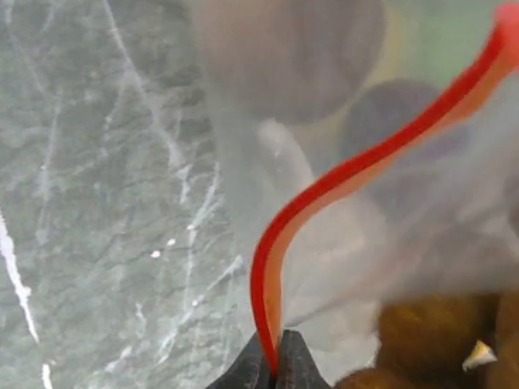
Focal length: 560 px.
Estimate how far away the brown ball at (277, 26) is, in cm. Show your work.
True span ~ 10.2 cm
Edge pixels: (195, 26), (385, 26)
Span in the image = 385 - 195 = 190 px
Distance from the camera = focal length * true span / span in the image = 560 * 10.2 / 190 = 30.1 cm
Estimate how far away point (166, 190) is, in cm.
30.0
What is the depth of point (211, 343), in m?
0.322
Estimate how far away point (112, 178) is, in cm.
28.8
